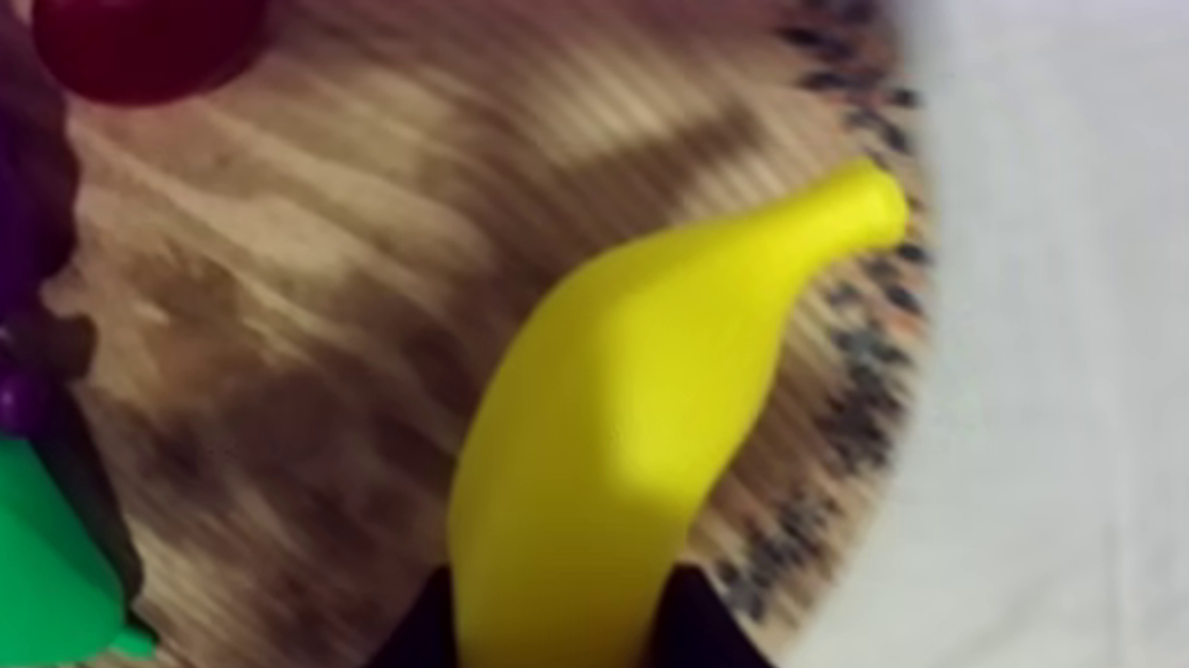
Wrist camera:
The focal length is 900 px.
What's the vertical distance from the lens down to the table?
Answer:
approx. 19.1 cm
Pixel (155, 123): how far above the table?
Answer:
approx. 0.0 cm
